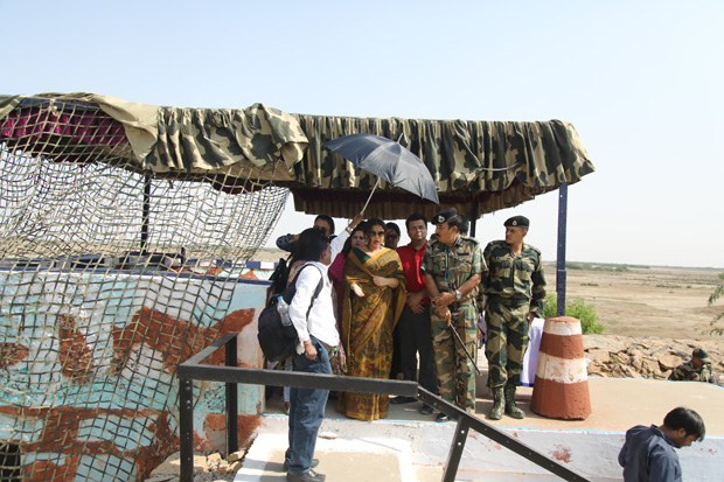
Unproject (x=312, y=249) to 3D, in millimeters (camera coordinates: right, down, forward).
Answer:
(-329, 54, 3084)

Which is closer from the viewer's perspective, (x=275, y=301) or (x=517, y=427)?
(x=275, y=301)

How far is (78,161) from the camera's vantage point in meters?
4.05

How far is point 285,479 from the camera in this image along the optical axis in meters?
2.98

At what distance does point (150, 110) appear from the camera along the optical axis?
13.1 feet

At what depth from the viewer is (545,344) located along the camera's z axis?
410 cm

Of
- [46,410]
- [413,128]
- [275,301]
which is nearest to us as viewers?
[275,301]

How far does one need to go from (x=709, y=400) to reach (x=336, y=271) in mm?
3909

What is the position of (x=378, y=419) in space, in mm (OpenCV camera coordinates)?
(139, 1462, 3805)

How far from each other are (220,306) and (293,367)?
105 centimetres

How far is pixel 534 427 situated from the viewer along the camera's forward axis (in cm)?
369

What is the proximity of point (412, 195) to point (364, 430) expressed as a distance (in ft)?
12.4

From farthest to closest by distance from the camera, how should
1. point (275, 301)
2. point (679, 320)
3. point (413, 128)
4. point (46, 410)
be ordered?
point (679, 320), point (413, 128), point (46, 410), point (275, 301)

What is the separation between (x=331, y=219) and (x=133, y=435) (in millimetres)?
2418

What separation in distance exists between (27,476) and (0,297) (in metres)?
1.43

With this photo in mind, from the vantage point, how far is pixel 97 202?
3.75 metres

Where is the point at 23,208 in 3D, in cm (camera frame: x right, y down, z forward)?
(-273, -26, 375)

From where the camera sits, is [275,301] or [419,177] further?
[419,177]

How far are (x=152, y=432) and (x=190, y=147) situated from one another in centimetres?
235

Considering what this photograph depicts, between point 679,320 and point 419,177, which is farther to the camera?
point 679,320

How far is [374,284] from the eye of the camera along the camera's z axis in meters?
3.92

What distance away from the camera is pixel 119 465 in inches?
142

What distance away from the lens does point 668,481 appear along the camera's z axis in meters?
2.90
